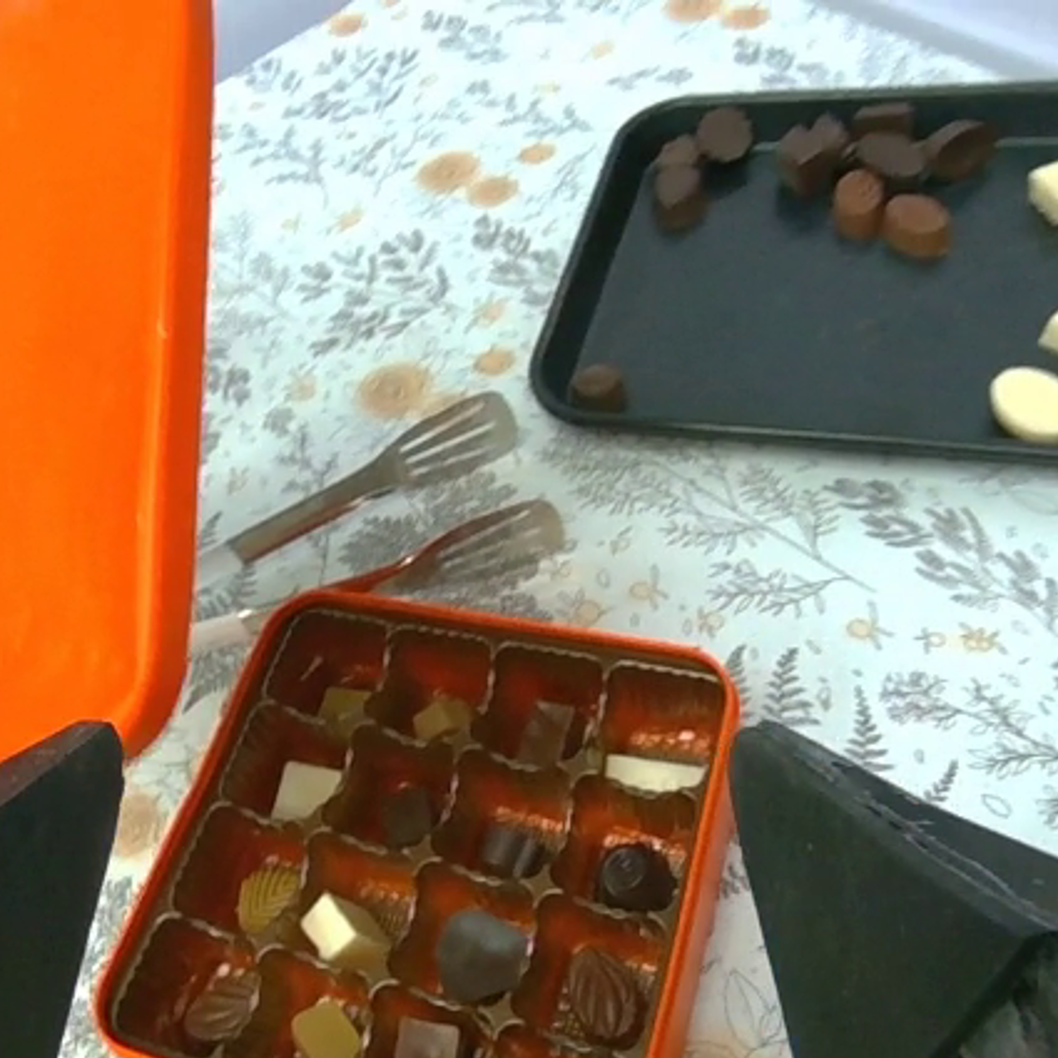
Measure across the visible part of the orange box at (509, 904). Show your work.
Physical size ~ 19.1 cm
Edges: (169, 831), (702, 946)
Size in the image = sqrt((702 - 169)**2 + (946 - 831)**2) = 545 px
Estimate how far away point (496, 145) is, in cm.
66.2
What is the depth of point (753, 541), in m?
0.458
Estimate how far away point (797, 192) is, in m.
0.564
